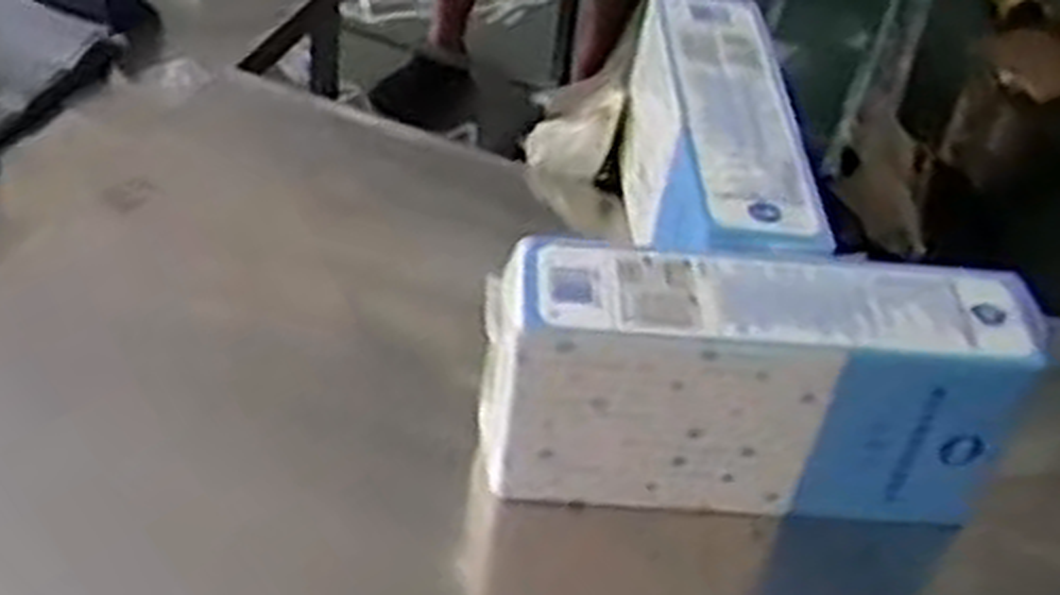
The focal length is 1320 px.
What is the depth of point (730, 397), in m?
0.854
